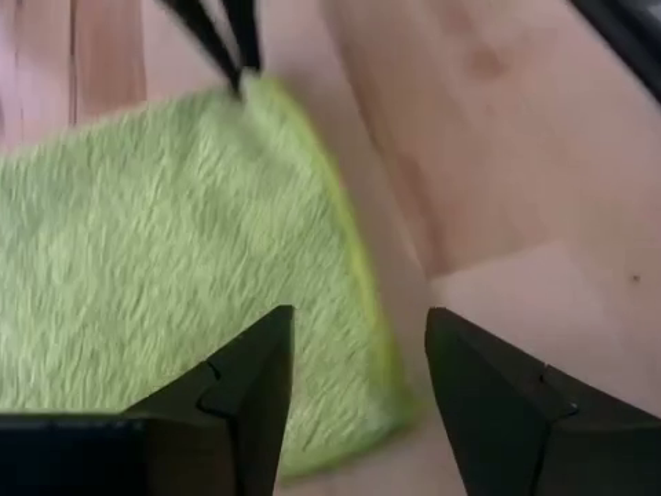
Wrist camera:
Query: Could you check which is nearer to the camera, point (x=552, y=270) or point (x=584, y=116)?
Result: point (x=552, y=270)
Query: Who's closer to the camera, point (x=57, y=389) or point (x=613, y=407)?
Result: point (x=613, y=407)
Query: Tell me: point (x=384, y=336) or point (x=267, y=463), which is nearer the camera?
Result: point (x=267, y=463)
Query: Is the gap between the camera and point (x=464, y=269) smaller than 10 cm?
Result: no
